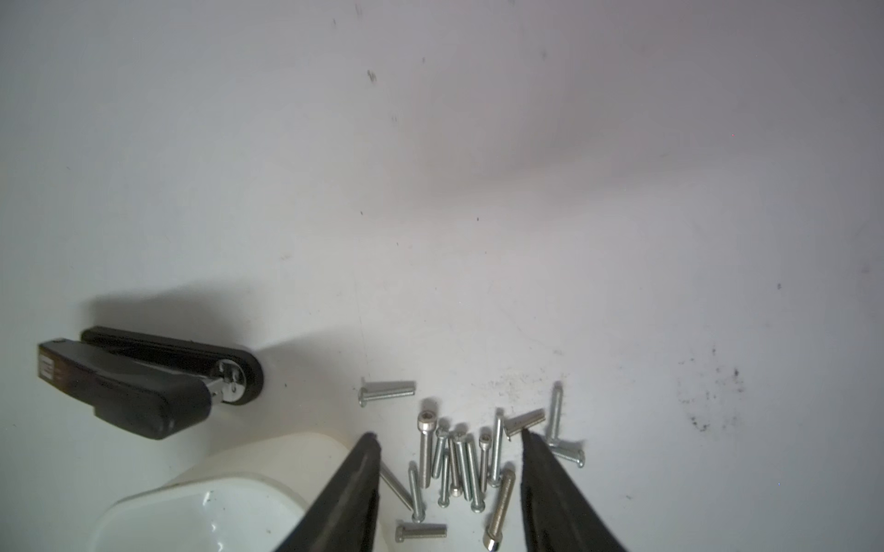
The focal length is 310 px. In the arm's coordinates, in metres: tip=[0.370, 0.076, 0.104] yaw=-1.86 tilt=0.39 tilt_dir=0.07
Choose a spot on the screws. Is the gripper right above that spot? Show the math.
Screws: at (459, 459)
Going straight down, the gripper lands at: (467, 341)
Gap right in the picture ≈ -0.003 m
Gap up in the picture ≈ -0.073 m
Picture right, in the arm's axes = (cos(yaw), sin(yaw)) = (cos(-1.86), sin(-1.86)) = (-0.285, -0.958)
Picture up, in the arm's axes = (-sin(yaw), cos(yaw)) = (0.958, -0.285)
Move = gap right × picture right + gap up × picture up = -0.003 × (-0.285, -0.958) + (-0.073) × (0.958, -0.285) = (-0.069, 0.024) m
Target = tip + move = (0.370, 0.076) + (-0.069, 0.024) = (0.301, 0.100) m
Length of the move = √((-0.069)² + 0.024²) = 0.073 m
Lined up (within 0.02 m)? 0.073 ≥ 0.02, so no
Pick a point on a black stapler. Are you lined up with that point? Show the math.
Black stapler: at (143, 382)
Going straight down, the gripper lands at: (467, 341)
Gap right in the picture ≈ -0.184 m
Gap up in the picture ≈ -0.017 m
Picture right, in the arm's axes = (cos(yaw), sin(yaw)) = (cos(-1.86), sin(-1.86)) = (-0.285, -0.958)
Picture up, in the arm's axes = (-sin(yaw), cos(yaw)) = (0.958, -0.285)
Move = gap right × picture right + gap up × picture up = -0.184 × (-0.285, -0.958) + (-0.017) × (0.958, -0.285) = (0.036, 0.181) m
Target = tip + move = (0.370, 0.076) + (0.036, 0.181) = (0.406, 0.257) m
Length of the move = √(0.036² + 0.181²) = 0.185 m
Lined up (within 0.02 m)? 0.185 ≥ 0.02, so no
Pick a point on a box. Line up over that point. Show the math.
Box: at (200, 516)
Going straight down, the gripper lands at: (467, 341)
Gap right in the picture ≈ -0.201 m
Gap up in the picture ≈ -0.137 m
Picture right, in the arm's axes = (cos(yaw), sin(yaw)) = (cos(-1.86), sin(-1.86)) = (-0.285, -0.958)
Picture up, in the arm's axes = (-sin(yaw), cos(yaw)) = (0.958, -0.285)
Move = gap right × picture right + gap up × picture up = -0.201 × (-0.285, -0.958) + (-0.137) × (0.958, -0.285) = (-0.074, 0.232) m
Target = tip + move = (0.370, 0.076) + (-0.074, 0.232) = (0.296, 0.308) m
Length of the move = √((-0.074)² + 0.232²) = 0.244 m
Already lined up (within 0.02 m)? 0.244 ≥ 0.02, so no
